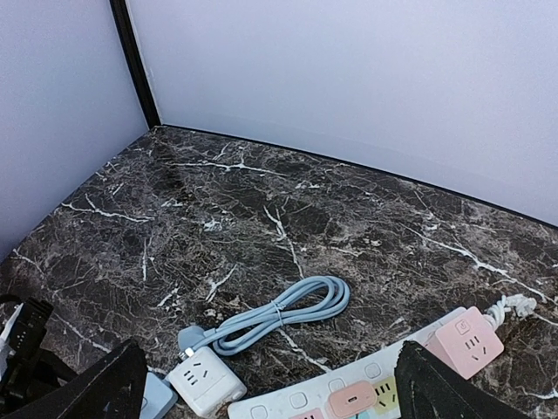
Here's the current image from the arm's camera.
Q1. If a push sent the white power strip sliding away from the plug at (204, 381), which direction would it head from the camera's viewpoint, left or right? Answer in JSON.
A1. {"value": "right"}

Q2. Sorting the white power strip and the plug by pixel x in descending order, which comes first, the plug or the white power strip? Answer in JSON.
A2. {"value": "the white power strip"}

